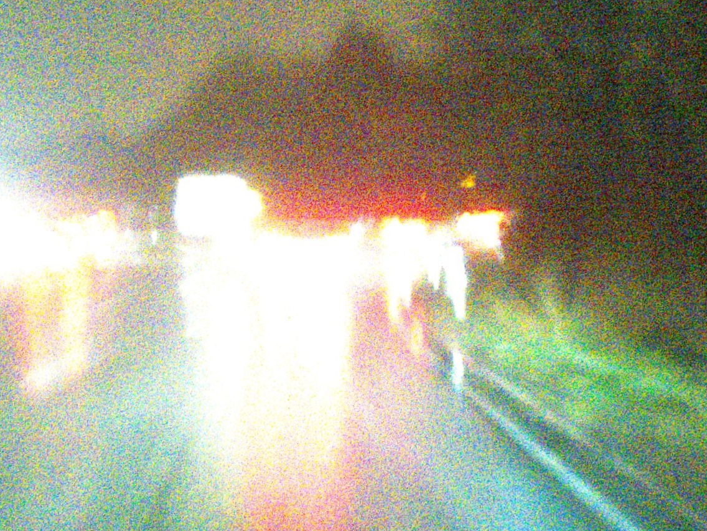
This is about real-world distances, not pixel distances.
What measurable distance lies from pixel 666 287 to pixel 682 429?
8.28 metres

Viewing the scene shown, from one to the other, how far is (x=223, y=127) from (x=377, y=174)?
1191 inches

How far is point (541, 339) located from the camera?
13.8 m

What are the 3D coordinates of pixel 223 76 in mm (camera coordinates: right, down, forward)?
(-5371, -7456, 41186)

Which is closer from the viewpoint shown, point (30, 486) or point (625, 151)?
point (30, 486)

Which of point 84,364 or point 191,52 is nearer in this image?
point 84,364

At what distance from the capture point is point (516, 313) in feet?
54.9

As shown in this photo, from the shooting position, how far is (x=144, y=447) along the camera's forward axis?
684 centimetres

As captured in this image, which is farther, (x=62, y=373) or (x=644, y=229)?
(x=644, y=229)

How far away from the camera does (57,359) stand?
11220 millimetres

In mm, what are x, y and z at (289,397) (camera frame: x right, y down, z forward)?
(-601, 1169, 9367)

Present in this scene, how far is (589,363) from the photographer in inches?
444

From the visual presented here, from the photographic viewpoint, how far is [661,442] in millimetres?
7185

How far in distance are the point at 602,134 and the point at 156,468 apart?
15.7 m

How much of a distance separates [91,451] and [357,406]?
2.80 m

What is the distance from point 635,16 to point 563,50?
17.3ft

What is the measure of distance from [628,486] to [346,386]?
405cm

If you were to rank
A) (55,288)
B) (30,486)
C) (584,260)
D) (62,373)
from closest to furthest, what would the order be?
(30,486) < (62,373) < (584,260) < (55,288)

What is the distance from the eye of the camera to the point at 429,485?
244 inches

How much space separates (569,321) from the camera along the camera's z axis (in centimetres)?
1439

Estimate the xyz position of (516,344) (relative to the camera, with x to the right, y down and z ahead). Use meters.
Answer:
(2.08, 0.96, 13.11)

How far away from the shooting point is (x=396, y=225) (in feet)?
158

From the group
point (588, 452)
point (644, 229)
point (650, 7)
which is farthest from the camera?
point (650, 7)
